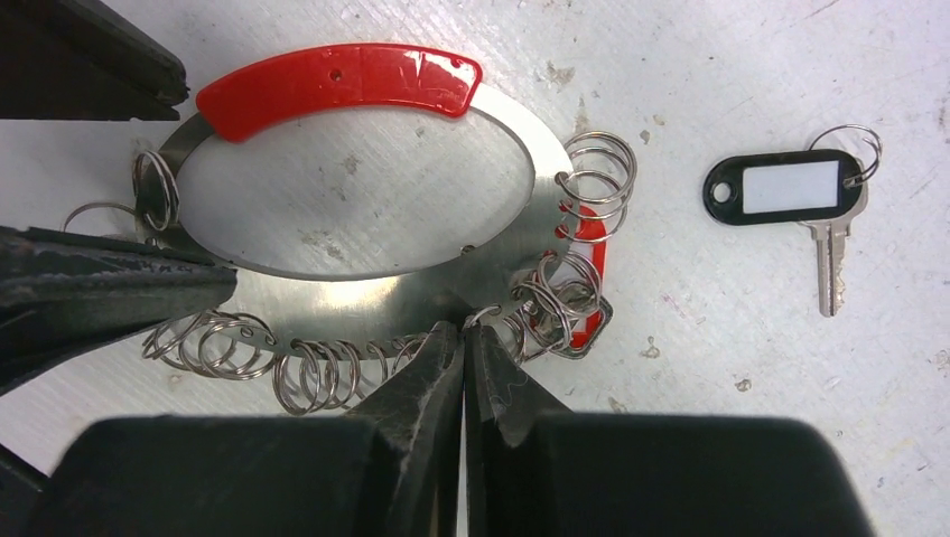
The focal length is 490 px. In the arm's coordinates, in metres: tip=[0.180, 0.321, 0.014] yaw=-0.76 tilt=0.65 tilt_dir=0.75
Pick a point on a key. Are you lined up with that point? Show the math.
Key: pixel (829, 229)
Going straight down, the gripper lands at: (461, 327)
Error right in the picture: about 0.122 m
Error up in the picture: about 0.029 m
Picture right, in the arm's axes = (cos(yaw), sin(yaw)) = (cos(-0.76), sin(-0.76)) = (0.725, -0.689)
Picture up, in the arm's axes = (-sin(yaw), cos(yaw)) = (0.689, 0.725)
Move = error right * picture right + error up * picture up = 0.122 * (0.725, -0.689) + 0.029 * (0.689, 0.725) = (0.108, -0.063) m
New position = tip + move = (0.180, 0.321) + (0.108, -0.063) = (0.288, 0.258) m
Length of the move = sqrt(0.108^2 + (-0.063)^2) = 0.125 m
Lined up (within 0.02 m)? 0.125 >= 0.02, so no
